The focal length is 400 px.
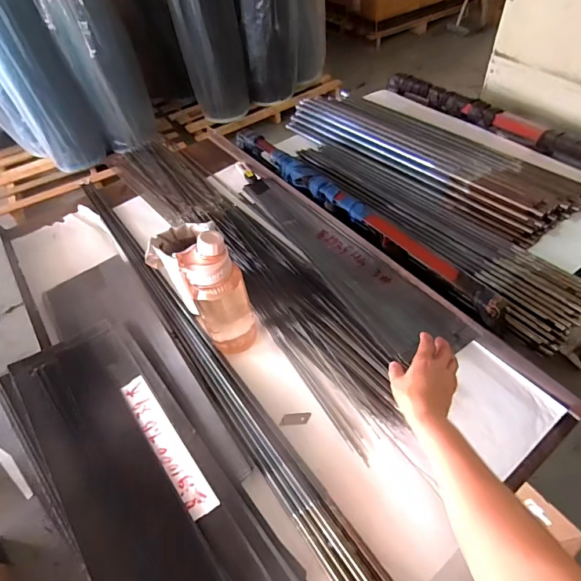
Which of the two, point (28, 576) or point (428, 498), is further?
point (28, 576)

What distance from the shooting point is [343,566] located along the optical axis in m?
0.492

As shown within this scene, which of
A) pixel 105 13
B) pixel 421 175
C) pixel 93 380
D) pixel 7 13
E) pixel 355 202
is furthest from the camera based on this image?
pixel 105 13

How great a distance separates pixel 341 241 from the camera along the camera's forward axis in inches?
33.41

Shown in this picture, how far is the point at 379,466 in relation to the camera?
0.569 meters

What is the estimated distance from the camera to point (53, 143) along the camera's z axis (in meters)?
2.322

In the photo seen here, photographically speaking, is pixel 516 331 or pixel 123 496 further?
pixel 516 331

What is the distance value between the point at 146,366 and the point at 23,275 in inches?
17.09

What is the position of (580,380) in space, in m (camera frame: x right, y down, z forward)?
(1.149, 0.355, 1.566)

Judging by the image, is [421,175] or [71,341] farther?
[421,175]

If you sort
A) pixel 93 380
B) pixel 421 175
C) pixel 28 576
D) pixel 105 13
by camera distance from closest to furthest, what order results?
pixel 93 380 < pixel 421 175 < pixel 28 576 < pixel 105 13

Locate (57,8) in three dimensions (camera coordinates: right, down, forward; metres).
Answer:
(-1.118, -1.349, 1.894)

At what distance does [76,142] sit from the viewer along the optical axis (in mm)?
2396

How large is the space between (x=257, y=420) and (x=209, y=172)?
2.417 ft

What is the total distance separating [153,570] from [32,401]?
1.078ft

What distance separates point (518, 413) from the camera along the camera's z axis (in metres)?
0.607

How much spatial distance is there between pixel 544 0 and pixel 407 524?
1.355 metres

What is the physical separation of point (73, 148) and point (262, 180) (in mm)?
1945

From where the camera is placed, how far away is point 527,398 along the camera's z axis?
62.1 centimetres

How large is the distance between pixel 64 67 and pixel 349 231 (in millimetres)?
2179

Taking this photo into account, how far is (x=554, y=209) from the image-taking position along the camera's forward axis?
32.88 inches

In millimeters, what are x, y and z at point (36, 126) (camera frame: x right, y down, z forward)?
(-1444, -931, 2246)

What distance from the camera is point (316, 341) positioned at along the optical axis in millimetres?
699
